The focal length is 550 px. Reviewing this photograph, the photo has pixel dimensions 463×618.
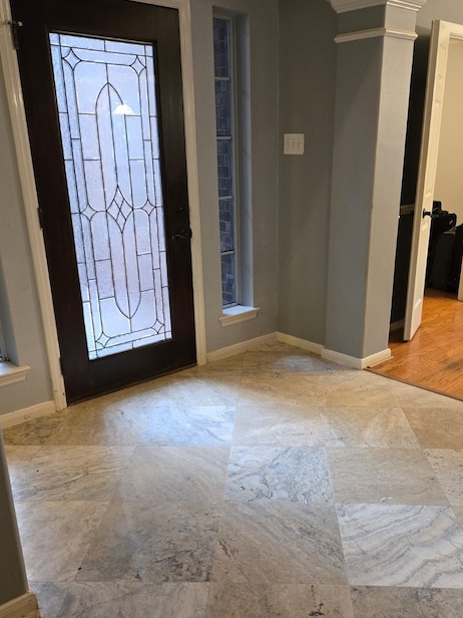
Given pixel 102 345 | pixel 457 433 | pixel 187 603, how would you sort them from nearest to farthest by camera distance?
1. pixel 187 603
2. pixel 457 433
3. pixel 102 345

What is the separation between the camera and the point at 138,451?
8.34ft

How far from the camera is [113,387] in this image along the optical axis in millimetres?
3199

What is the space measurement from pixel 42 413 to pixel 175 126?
1.72 m

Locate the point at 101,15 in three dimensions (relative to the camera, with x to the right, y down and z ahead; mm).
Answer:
(-616, -1397, 2793)

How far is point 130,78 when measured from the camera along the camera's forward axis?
2.96 meters

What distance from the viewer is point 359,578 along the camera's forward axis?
67.6 inches

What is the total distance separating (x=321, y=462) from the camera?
2.40 meters

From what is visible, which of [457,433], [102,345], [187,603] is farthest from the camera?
[102,345]

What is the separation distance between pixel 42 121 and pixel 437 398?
2465mm

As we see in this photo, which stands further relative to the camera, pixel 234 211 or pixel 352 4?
pixel 234 211

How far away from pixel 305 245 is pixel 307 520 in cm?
206

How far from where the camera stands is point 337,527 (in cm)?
197

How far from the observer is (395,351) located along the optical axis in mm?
3735

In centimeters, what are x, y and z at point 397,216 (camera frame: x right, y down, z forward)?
(102, -57, 337)

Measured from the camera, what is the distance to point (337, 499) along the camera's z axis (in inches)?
84.2

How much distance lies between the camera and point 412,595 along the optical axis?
1638 millimetres

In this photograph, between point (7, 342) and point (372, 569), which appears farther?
point (7, 342)

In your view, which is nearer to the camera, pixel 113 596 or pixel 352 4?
pixel 113 596

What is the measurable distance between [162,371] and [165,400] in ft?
1.18

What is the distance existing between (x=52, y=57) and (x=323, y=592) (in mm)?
2551

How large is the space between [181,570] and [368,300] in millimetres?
2068

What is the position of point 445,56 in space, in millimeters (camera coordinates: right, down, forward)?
(1399, -1637, 3644)
